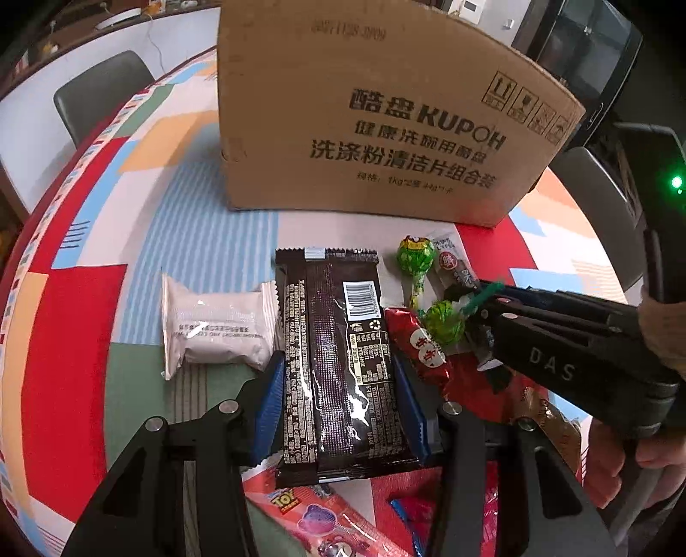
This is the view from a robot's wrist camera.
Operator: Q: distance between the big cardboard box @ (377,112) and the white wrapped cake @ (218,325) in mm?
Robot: 130 mm
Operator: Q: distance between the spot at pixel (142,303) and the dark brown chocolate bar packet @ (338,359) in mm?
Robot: 120 mm
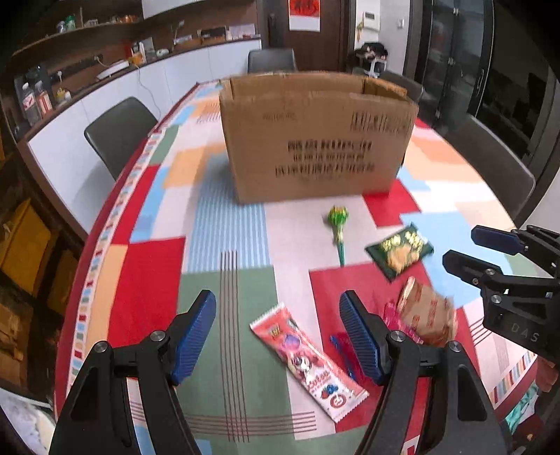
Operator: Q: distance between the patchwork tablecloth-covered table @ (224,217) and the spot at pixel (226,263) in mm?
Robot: 71 mm
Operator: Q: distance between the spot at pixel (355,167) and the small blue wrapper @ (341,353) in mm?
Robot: 215 mm
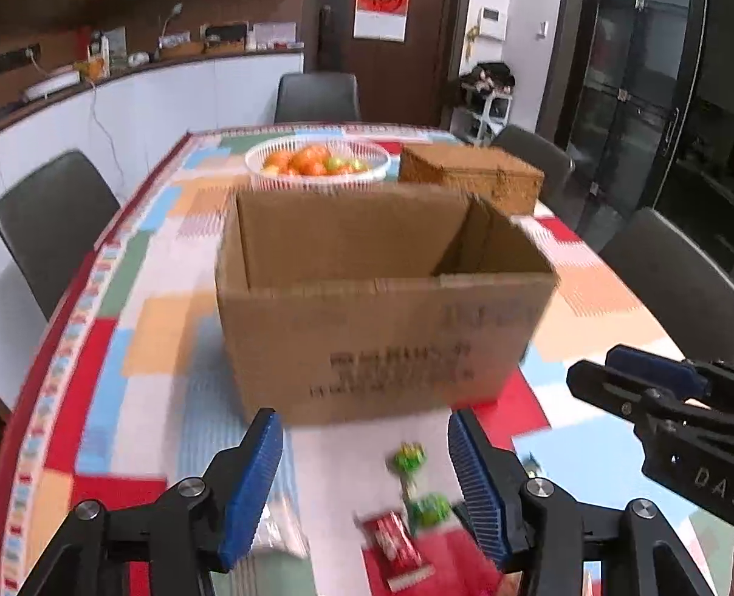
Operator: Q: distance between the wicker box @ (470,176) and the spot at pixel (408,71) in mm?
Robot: 2030 mm
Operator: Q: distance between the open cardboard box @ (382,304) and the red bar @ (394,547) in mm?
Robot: 163 mm
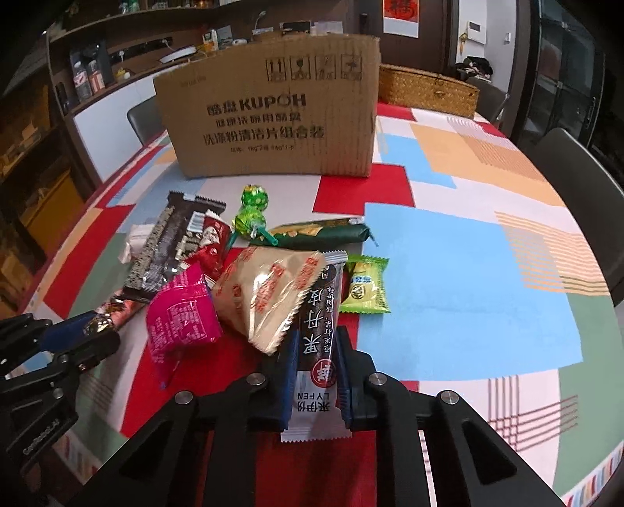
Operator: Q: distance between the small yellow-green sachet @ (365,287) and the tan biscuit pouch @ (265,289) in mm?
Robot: 64 mm
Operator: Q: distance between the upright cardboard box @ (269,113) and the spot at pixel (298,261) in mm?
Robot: 160 mm
